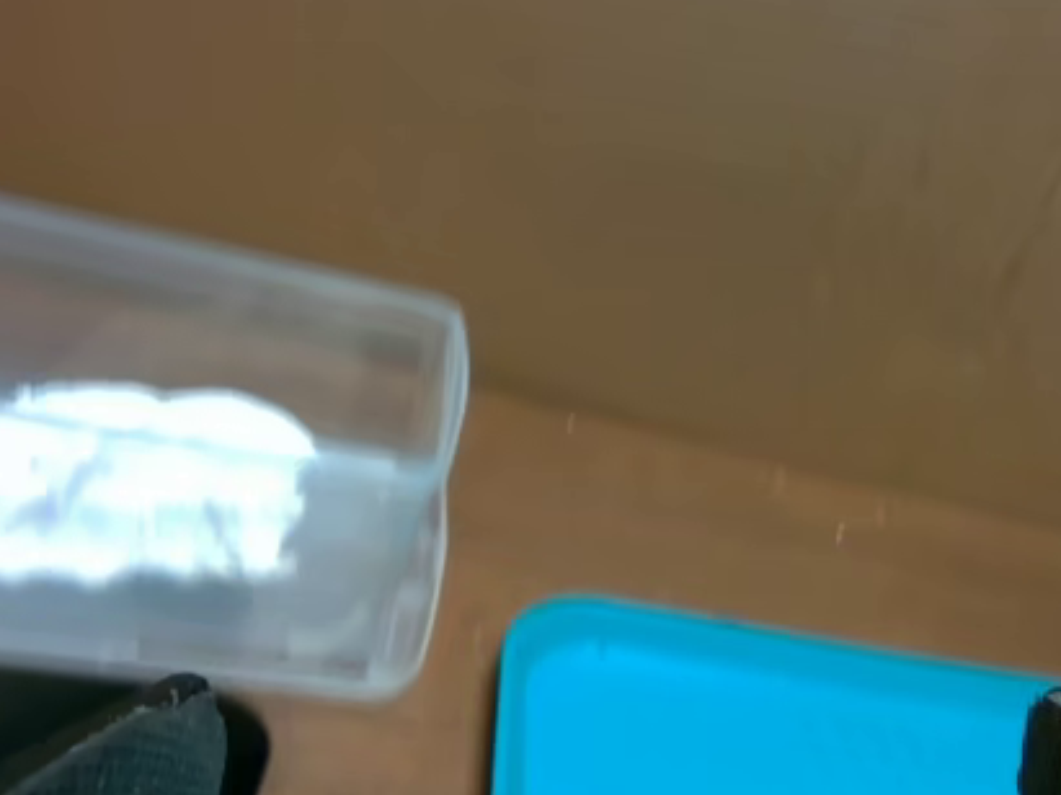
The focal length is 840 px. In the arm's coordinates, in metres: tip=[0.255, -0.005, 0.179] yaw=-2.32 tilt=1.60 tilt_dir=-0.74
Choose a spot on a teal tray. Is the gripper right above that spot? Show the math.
Teal tray: pixel (724, 754)
Spot straight below the gripper: below the picture
Gap right in the picture ≈ 0.101 m
Gap up in the picture ≈ 0.195 m
Picture right, in the arm's axes = (cos(yaw), sin(yaw)) = (cos(-2.32), sin(-2.32)) = (-0.681, -0.732)
Picture up, in the arm's axes = (-sin(yaw), cos(yaw)) = (0.732, -0.681)
Move = gap right × picture right + gap up × picture up = 0.101 × (-0.681, -0.732) + 0.195 × (0.732, -0.681) = (0.074, -0.207) m
New position = tip + move = (0.255, -0.005) + (0.074, -0.207) = (0.329, -0.212) m
Length of the move = √(0.074² + (-0.207)²) = 0.220 m
Lined up (within 0.02 m)? 0.220 ≥ 0.02, so no
